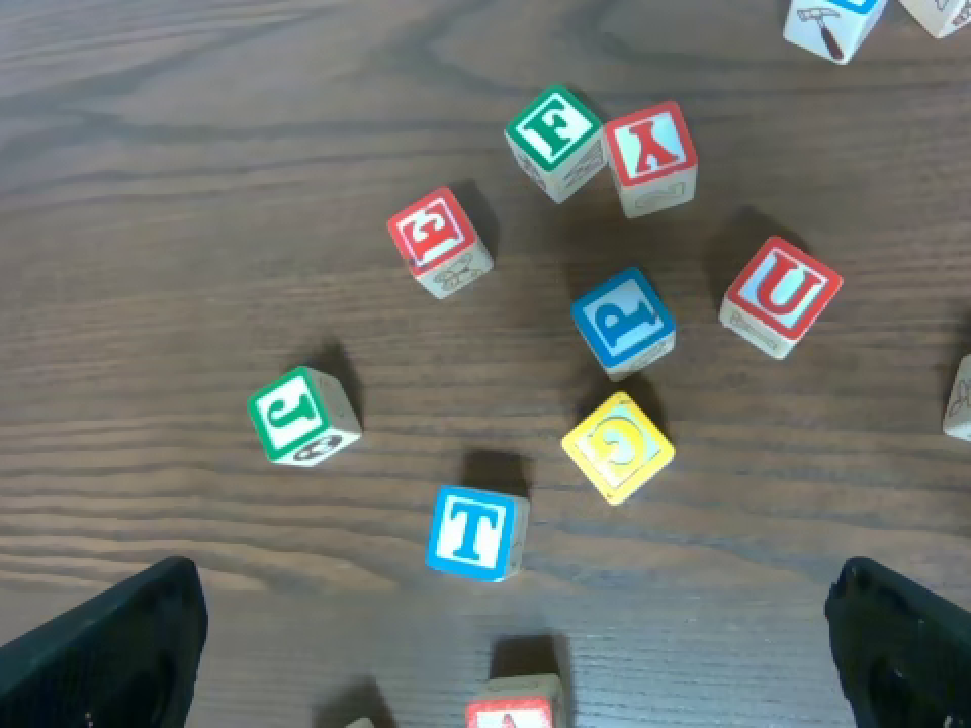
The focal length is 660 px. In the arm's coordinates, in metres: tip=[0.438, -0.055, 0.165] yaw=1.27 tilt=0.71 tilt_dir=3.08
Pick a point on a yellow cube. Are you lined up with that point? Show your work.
Yellow cube: at (620, 447)
Where the gripper would land if lowered vertically: (592, 550)
Gap right in the picture ≈ 0.013 m
Gap up in the picture ≈ 0.036 m
Picture right, in the arm's axes = (cos(yaw), sin(yaw)) = (cos(1.27), sin(1.27)) = (0.296, 0.955)
Picture up, in the arm's axes = (-sin(yaw), cos(yaw)) = (-0.955, 0.296)
Move = gap right · picture right + gap up · picture up = 0.013 · (0.296, 0.955) + 0.036 · (-0.955, 0.296) = (-0.031, 0.023) m
Goal = tip + move = (0.438, -0.055) + (-0.031, 0.023) = (0.407, -0.032) m
Length of the move = √((-0.031)² + 0.023²) = 0.039 m
Lined up (within 0.02 m)? 0.039 ≥ 0.02, so no
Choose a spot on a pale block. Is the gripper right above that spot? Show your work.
Pale block: at (832, 39)
Where the gripper would land if lowered vertically: (592, 550)
Gap right in the picture ≈ 0.103 m
Gap up in the picture ≈ 0.201 m
Picture right, in the arm's axes = (cos(yaw), sin(yaw)) = (cos(1.27), sin(1.27)) = (0.296, 0.955)
Picture up, in the arm's axes = (-sin(yaw), cos(yaw)) = (-0.955, 0.296)
Move = gap right · picture right + gap up · picture up = 0.103 · (0.296, 0.955) + 0.201 · (-0.955, 0.296) = (-0.161, 0.158) m
Goal = tip + move = (0.438, -0.055) + (-0.161, 0.158) = (0.277, 0.103) m
Length of the move = √((-0.161)² + 0.158²) = 0.226 m
Lined up (within 0.02 m)? 0.226 ≥ 0.02, so no
